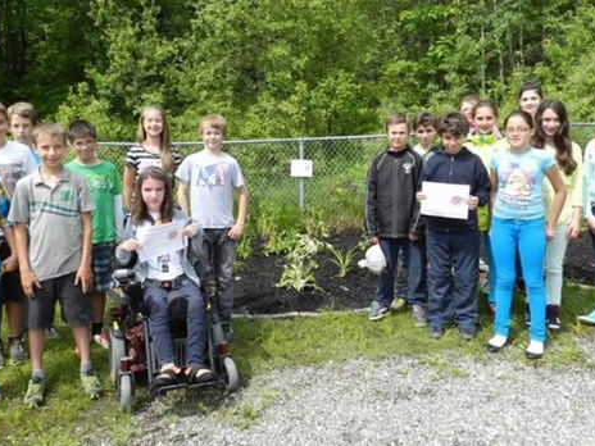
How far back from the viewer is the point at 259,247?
7506 mm

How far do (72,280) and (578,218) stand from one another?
3912 mm

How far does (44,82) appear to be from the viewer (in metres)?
20.4

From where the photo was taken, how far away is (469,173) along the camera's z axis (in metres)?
4.53

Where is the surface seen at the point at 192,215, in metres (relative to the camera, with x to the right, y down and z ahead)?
(-0.83, -0.06, 4.43)

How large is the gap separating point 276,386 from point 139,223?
4.95 feet

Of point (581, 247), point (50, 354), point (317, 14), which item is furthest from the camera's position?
point (317, 14)

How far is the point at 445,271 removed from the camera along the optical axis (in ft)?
15.5

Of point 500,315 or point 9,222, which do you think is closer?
point 9,222

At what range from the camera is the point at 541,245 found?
4.38 meters

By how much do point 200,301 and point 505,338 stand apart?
248 centimetres

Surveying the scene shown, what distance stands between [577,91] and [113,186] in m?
11.7

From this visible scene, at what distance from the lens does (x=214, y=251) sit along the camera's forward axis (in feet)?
14.7

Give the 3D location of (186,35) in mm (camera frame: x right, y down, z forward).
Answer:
(-2925, -4947, 14623)

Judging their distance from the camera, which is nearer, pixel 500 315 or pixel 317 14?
pixel 500 315

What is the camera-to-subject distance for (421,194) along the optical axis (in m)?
4.64

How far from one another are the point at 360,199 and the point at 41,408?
5984mm

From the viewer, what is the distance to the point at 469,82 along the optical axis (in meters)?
19.2

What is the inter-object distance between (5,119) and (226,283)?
6.82 ft

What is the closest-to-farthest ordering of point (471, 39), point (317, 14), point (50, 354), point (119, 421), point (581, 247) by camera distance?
point (119, 421)
point (50, 354)
point (581, 247)
point (317, 14)
point (471, 39)

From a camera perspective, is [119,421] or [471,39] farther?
[471,39]

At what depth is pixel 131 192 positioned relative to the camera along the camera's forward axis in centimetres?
451

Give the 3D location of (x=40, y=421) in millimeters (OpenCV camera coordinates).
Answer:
(-1655, 1276, 3516)
